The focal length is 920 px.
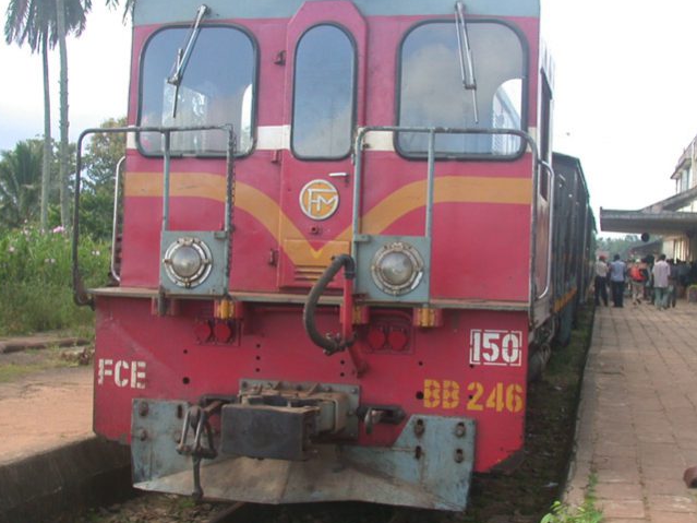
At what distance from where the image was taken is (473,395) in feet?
17.5

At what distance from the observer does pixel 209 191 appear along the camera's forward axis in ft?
19.3

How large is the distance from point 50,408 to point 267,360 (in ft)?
11.5

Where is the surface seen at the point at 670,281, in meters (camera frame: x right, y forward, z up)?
(9.99, 28.21, -0.61)

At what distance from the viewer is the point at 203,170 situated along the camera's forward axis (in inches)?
232

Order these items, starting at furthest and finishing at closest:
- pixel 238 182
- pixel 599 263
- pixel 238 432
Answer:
1. pixel 599 263
2. pixel 238 182
3. pixel 238 432

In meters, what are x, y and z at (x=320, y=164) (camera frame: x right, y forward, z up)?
(-0.18, 5.72, 0.60)

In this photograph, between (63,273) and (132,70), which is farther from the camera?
(63,273)

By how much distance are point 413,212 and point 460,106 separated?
2.30 feet

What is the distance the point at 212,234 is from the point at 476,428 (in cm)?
190

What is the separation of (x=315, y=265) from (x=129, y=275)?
1.27m

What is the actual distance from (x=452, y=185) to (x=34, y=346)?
29.9 ft

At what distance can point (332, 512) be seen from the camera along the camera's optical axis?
6.50 m

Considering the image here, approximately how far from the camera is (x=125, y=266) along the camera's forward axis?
237 inches

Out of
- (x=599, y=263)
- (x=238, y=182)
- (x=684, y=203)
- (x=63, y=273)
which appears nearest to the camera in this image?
(x=238, y=182)

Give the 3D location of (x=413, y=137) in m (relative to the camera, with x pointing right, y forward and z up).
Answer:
(0.40, 5.65, 0.77)

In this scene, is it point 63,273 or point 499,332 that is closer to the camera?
point 499,332

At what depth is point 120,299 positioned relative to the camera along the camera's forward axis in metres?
5.85

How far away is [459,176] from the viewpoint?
5.53m

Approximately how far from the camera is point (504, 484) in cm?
749

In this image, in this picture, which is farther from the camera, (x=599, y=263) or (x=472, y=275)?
(x=599, y=263)

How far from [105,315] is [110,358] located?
0.28m

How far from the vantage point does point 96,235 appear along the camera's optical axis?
34.8 meters
